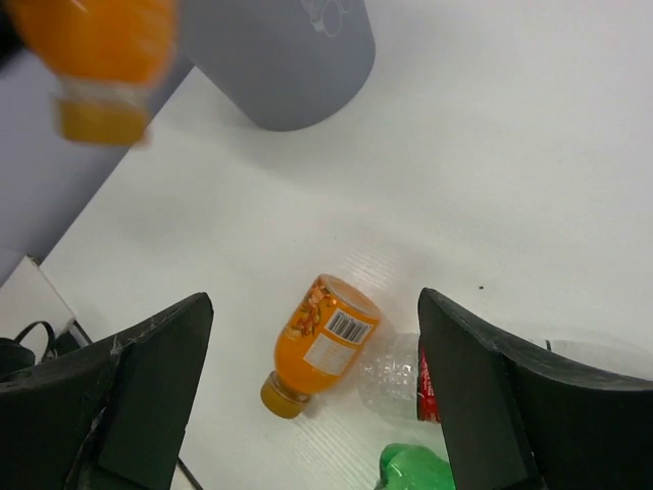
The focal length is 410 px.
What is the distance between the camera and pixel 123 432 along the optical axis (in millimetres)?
86

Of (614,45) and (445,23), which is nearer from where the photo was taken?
(614,45)

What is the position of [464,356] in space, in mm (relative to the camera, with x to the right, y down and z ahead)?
(33, 27, 99)

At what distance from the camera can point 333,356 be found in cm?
30.8

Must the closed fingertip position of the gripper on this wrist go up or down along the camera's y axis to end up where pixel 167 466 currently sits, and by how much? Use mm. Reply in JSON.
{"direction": "down", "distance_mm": 40}

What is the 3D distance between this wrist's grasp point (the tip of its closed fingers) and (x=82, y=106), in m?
0.138

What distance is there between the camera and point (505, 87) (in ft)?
1.318

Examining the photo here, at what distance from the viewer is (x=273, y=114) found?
46.9 centimetres

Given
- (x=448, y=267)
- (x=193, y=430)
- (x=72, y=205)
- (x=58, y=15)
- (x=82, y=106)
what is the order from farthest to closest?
(x=72, y=205) > (x=193, y=430) > (x=448, y=267) > (x=82, y=106) > (x=58, y=15)

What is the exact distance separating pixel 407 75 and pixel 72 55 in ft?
1.225

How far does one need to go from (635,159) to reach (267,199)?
1.154 ft

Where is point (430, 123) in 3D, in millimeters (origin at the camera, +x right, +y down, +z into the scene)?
(106, -131, 421)

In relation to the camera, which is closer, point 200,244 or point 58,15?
point 58,15

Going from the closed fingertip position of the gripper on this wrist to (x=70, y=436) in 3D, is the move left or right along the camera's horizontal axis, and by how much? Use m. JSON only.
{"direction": "left", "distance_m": 0.040}

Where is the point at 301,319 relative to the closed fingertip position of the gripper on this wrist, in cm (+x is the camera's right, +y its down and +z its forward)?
(-1.6, 3.6, 16.7)

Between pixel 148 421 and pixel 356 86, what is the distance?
1.465 feet

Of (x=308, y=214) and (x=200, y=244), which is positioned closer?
(x=308, y=214)

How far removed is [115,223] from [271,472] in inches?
16.00

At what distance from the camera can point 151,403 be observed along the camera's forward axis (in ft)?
0.326

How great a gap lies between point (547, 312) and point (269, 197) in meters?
0.305

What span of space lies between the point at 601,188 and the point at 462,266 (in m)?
0.128

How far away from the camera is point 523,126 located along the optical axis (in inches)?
14.85

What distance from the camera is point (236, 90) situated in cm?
43.8

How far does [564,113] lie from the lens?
14.42 inches

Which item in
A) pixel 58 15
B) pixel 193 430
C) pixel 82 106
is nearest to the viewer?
pixel 58 15

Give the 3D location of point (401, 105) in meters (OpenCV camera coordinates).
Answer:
(0.081, -0.157, 0.445)

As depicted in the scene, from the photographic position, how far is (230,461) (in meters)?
0.363
